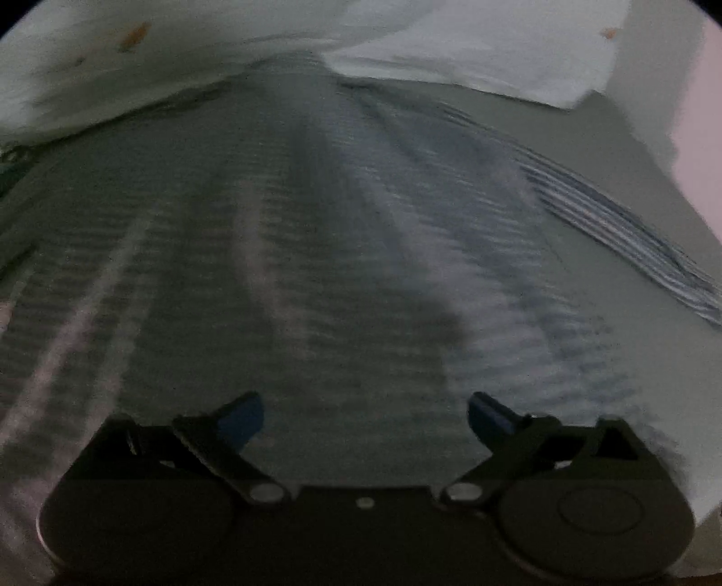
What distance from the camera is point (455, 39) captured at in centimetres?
40.5

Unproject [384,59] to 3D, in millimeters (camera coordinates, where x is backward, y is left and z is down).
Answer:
(-434, -27, -412)

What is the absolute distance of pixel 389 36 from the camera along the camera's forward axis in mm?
398

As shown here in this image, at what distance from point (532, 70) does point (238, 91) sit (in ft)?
1.706

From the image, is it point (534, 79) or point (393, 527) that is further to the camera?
point (534, 79)

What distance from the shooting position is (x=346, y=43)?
0.402m

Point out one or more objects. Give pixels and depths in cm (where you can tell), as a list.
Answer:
- white blanket (451, 45): 41.4 cm
- striped shirt fabric (315, 270)

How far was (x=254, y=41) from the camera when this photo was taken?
371mm

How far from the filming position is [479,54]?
427 mm

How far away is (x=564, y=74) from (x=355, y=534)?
73.8 centimetres

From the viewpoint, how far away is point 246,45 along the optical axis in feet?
1.224

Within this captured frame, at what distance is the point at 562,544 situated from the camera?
37 mm

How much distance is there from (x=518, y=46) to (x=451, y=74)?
5.63 inches

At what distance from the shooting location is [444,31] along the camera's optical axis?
39.3 centimetres

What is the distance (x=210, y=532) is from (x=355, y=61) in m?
0.589

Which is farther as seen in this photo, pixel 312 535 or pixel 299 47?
pixel 299 47

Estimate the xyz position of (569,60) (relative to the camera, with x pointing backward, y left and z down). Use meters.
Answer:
(-0.414, -0.383, -0.480)
